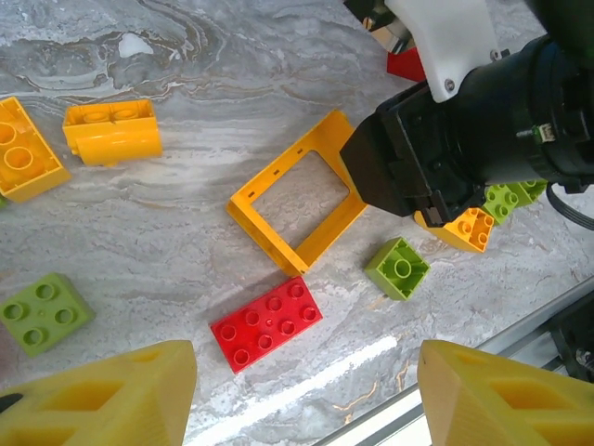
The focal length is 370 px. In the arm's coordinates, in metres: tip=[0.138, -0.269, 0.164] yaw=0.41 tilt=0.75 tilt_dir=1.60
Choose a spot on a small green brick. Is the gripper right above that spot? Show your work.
Small green brick: pixel (48, 310)
Going straight down, the gripper lands at: (234, 333)
Gap right in the image ~ -0.097 m
Gap up in the image ~ 0.013 m
Image right, in the arm's axes = (cos(yaw), sin(yaw)) = (cos(0.41), sin(0.41)) = (0.917, 0.399)
Image up, in the arm's axes = (-sin(yaw), cos(yaw)) = (-0.399, 0.917)
Move = gap right * image right + gap up * image up = -0.097 * (0.917, 0.399) + 0.013 * (-0.399, 0.917) = (-0.094, -0.027) m
New position = tip + move = (0.138, -0.269) + (-0.094, -0.027) = (0.044, -0.296) m
Distance to move = sqrt((-0.094)**2 + (-0.027)**2) = 0.098 m
Lined up (within 0.02 m)? 0.098 >= 0.02, so no
